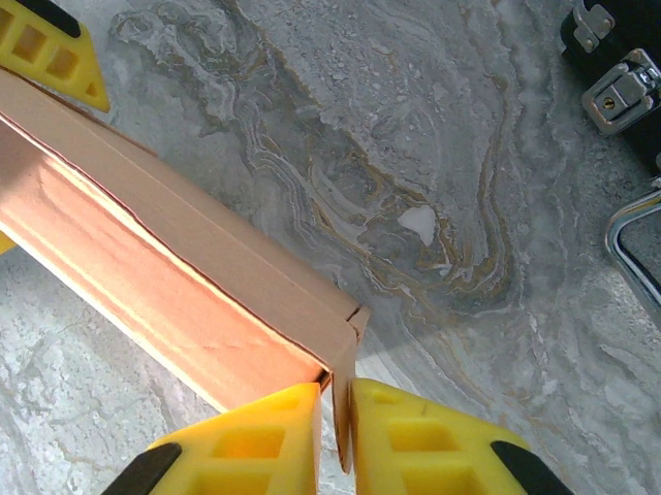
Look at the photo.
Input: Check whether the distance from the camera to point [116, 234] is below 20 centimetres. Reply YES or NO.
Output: YES
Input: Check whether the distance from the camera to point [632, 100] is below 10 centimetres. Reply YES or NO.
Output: NO
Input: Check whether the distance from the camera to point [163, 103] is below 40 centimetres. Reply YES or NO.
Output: YES
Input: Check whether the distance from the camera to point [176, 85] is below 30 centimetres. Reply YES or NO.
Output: YES
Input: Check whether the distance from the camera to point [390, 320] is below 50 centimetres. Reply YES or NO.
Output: YES
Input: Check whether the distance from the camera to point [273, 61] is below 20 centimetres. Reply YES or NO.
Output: NO
